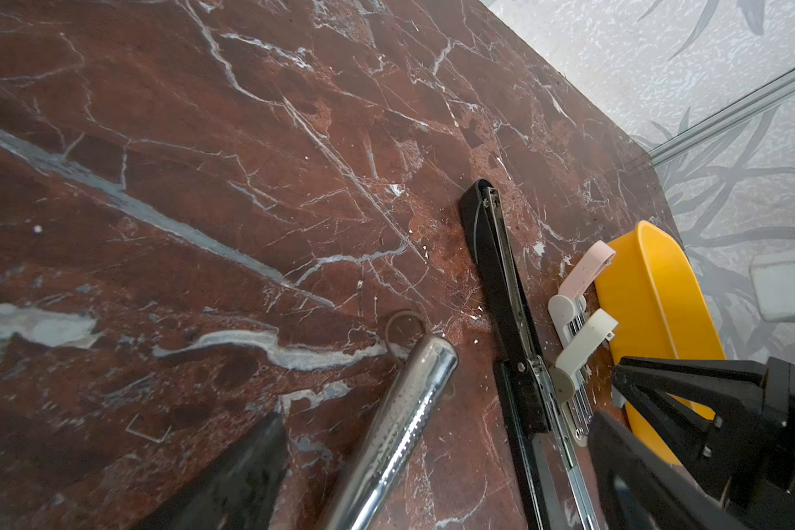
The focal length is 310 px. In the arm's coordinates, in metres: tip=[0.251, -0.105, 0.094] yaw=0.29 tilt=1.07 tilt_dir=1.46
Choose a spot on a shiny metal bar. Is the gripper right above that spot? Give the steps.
Shiny metal bar: pixel (406, 409)
Where the gripper would land: (332, 430)
Offset right in the picture ≈ 0.023 m
Offset up in the picture ≈ 0.009 m
Picture right, in the arm's axes = (cos(yaw), sin(yaw)) = (cos(0.29), sin(0.29)) = (0.958, 0.286)
Picture up, in the arm's axes = (-sin(yaw), cos(yaw)) = (-0.286, 0.958)
Move = offset right * picture right + offset up * picture up = 0.023 * (0.958, 0.286) + 0.009 * (-0.286, 0.958) = (0.019, 0.015) m
New position = tip + move = (0.251, -0.105) + (0.019, 0.015) = (0.270, -0.090) m
Distance to move = sqrt(0.019^2 + 0.015^2) = 0.024 m
Lined up (within 0.02 m)? 0.024 >= 0.02, so no
